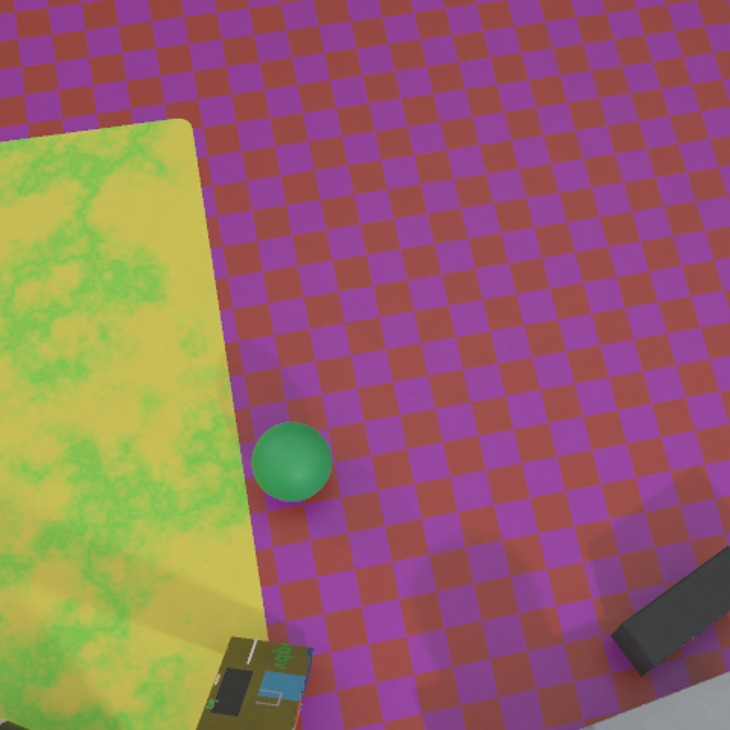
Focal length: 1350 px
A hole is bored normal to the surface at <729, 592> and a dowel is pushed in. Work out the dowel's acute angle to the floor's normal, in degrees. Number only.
0
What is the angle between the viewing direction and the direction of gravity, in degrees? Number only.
22
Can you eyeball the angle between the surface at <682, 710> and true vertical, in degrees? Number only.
90
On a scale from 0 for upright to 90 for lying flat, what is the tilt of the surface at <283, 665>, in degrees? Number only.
42
